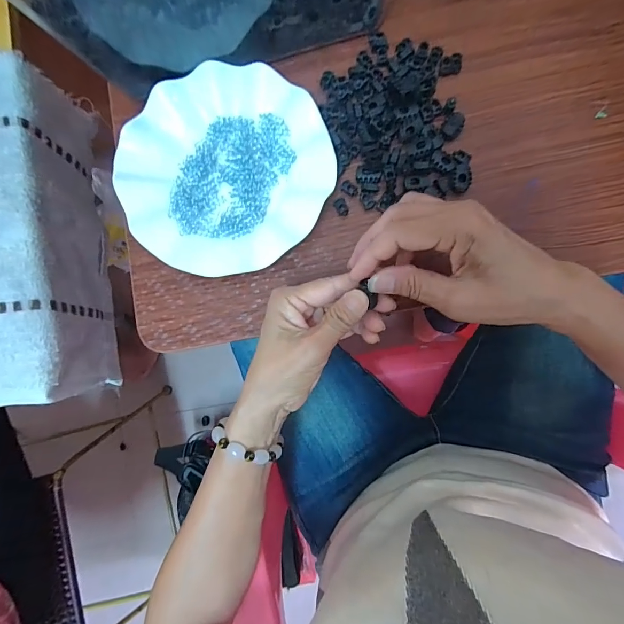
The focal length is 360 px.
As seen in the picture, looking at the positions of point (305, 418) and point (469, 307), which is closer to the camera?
point (469, 307)

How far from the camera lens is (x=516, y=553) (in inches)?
9.01

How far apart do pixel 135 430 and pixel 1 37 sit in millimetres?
729

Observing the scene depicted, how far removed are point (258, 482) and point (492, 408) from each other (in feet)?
0.944

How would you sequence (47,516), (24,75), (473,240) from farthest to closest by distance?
(47,516) → (24,75) → (473,240)

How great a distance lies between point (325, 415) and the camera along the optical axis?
42.6cm

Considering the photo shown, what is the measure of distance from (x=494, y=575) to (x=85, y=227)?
1.741 ft

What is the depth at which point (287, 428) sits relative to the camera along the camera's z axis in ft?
1.364

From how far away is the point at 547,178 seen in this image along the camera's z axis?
0.306 meters

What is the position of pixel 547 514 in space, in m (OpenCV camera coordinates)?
(0.214, 0.184, 0.327)

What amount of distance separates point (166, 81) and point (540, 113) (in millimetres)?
324

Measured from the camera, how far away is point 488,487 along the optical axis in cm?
33.5

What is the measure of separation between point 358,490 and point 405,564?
17.0cm

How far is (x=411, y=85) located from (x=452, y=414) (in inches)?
14.13

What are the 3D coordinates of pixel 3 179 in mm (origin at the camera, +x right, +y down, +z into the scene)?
(-322, -138, 378)

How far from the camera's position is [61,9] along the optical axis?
257mm

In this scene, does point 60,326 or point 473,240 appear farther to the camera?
point 60,326

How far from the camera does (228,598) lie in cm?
28.6

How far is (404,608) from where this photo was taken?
216 mm

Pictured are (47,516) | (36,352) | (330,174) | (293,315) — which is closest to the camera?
(293,315)

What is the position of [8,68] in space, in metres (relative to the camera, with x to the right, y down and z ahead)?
(-0.326, -0.262, 0.388)

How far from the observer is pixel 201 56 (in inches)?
12.22

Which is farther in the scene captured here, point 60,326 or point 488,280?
point 60,326
